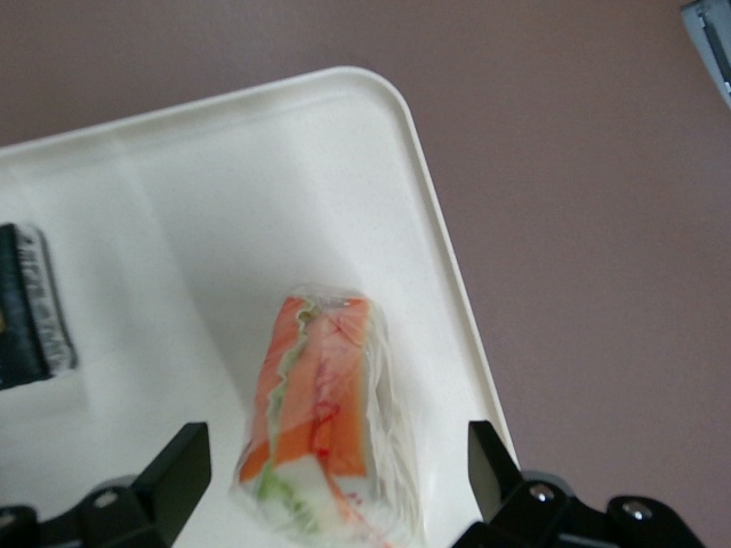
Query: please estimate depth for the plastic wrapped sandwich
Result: The camera is 13.3 centimetres from the plastic wrapped sandwich.
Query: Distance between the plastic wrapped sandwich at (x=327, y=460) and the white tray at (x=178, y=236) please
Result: Straight line: 15.2 centimetres.
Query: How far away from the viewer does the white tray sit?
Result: Looks like 23.1 centimetres.
